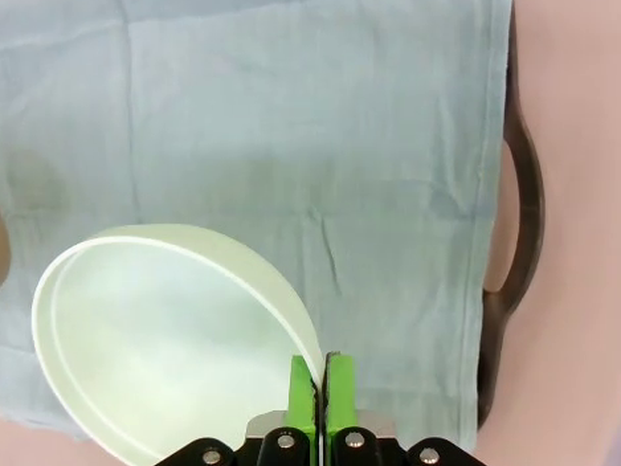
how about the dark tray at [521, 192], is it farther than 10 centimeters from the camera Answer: yes
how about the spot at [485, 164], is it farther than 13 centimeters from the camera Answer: yes
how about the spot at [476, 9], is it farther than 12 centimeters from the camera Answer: yes
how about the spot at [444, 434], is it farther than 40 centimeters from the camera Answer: no
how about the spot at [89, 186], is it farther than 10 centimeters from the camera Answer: yes
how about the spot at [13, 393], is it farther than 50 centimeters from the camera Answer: no
